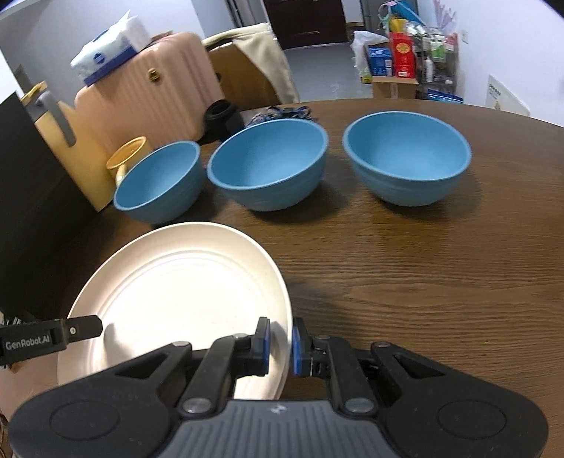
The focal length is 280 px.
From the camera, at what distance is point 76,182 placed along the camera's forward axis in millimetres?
433

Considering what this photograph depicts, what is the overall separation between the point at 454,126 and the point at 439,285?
344 mm

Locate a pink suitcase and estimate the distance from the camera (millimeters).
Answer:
[145, 103], 471 millimeters

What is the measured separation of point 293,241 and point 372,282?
0.107 meters

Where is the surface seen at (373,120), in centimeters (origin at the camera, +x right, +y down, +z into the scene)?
(12.2, -14.9, 34.0)

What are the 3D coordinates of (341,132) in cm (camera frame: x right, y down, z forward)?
(10.3, -17.1, 45.8)

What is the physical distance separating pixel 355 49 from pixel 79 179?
214.9cm

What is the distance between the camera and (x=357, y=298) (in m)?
0.260

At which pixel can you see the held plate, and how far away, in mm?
(178, 296), 191 mm

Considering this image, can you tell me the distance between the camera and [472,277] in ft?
0.779

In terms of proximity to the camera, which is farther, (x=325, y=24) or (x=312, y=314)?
(x=325, y=24)

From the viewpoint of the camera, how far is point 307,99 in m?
2.394

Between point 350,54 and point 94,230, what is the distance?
4.019m

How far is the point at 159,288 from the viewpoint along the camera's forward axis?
197 millimetres

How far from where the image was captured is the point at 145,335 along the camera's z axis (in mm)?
177

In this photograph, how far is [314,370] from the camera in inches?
3.51

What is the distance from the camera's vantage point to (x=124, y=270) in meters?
0.204

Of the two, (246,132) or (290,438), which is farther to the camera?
(246,132)

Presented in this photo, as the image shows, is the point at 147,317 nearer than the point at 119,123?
Yes
